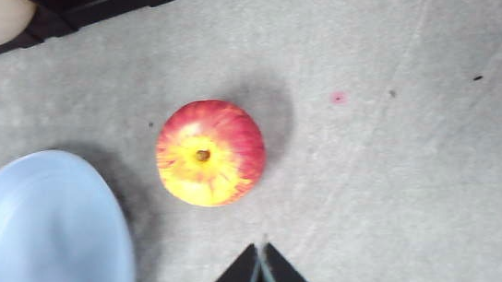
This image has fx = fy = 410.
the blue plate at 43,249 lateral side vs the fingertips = left
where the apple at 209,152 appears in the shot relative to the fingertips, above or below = above
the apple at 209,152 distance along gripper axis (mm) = 144
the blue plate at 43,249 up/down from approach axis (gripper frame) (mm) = 134 down
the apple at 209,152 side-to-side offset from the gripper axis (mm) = 34 left
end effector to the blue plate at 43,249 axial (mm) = 222
